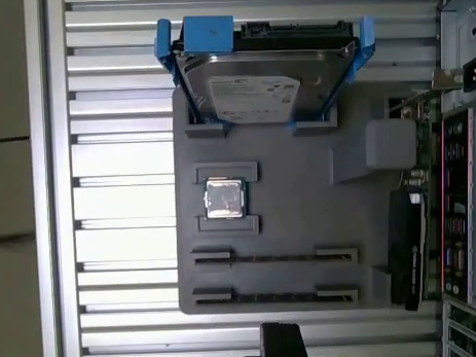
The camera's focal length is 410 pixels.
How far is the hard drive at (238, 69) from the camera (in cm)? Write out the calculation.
True size ≈ 11.1 cm
Edges: (168, 69), (356, 71)
Size in pixels = sqrt((356 - 168)^2 + (71 - 69)^2) = 188 px
Distance = focal length * true size / size in pixels = 410 * 11.1 / 188 = 24.2 cm
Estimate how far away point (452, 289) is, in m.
0.35
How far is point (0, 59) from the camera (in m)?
1.14
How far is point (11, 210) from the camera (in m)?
1.15
